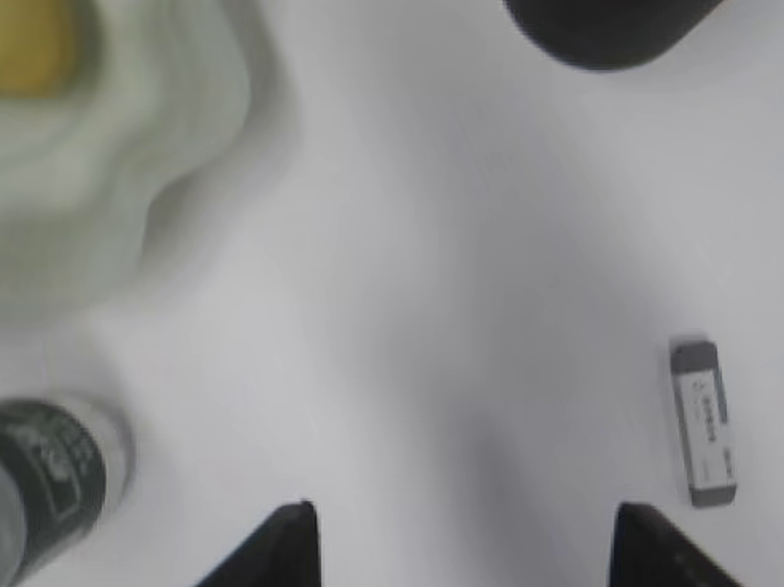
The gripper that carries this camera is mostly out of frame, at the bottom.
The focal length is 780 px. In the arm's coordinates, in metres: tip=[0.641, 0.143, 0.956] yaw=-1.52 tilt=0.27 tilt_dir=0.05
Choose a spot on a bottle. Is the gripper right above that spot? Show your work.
Bottle: at (31, 470)
Where the gripper would land: (455, 388)
Gap right in the image ≈ -0.123 m
Gap up in the image ≈ -0.015 m
Image right, in the arm's axes = (cos(yaw), sin(yaw)) = (cos(-1.52), sin(-1.52)) = (0.051, -0.999)
Image up, in the arm's axes = (-sin(yaw), cos(yaw)) = (0.999, 0.051)
Move = gap right × image right + gap up × image up = -0.123 × (0.051, -0.999) + (-0.015) × (0.999, 0.051) = (-0.021, 0.122) m
Target = tip + move = (0.641, 0.143) + (-0.021, 0.122) = (0.620, 0.265) m
Distance to move = √((-0.021)² + 0.122²) = 0.124 m
Lined up (within 0.02 m)? 0.124 ≥ 0.02, so no
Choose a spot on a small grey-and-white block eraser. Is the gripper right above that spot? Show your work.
Small grey-and-white block eraser: at (698, 390)
Where the gripper would land: (455, 388)
Gap right in the image ≈ 0.089 m
Gap up in the image ≈ 0.001 m
Image right, in the arm's axes = (cos(yaw), sin(yaw)) = (cos(-1.52), sin(-1.52)) = (0.051, -0.999)
Image up, in the arm's axes = (-sin(yaw), cos(yaw)) = (0.999, 0.051)
Move = gap right × image right + gap up × image up = 0.089 × (0.051, -0.999) + 0.001 × (0.999, 0.051) = (0.006, -0.089) m
Target = tip + move = (0.641, 0.143) + (0.006, -0.089) = (0.647, 0.054) m
Distance to move = √(0.006² + (-0.089)²) = 0.089 m
Lined up (within 0.02 m)? 0.089 ≥ 0.02, so no
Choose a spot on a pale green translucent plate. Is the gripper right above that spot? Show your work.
Pale green translucent plate: at (50, 183)
Where the gripper would land: (455, 388)
Gap right in the image ≈ -0.140 m
Gap up in the image ≈ 0.072 m
Image right, in the arm's axes = (cos(yaw), sin(yaw)) = (cos(-1.52), sin(-1.52)) = (0.051, -0.999)
Image up, in the arm's axes = (-sin(yaw), cos(yaw)) = (0.999, 0.051)
Move = gap right × image right + gap up × image up = -0.140 × (0.051, -0.999) + 0.072 × (0.999, 0.051) = (0.065, 0.144) m
Target = tip + move = (0.641, 0.143) + (0.065, 0.144) = (0.706, 0.287) m
Distance to move = √(0.065² + 0.144²) = 0.158 m
Lined up (within 0.02 m)? 0.158 ≥ 0.02, so no
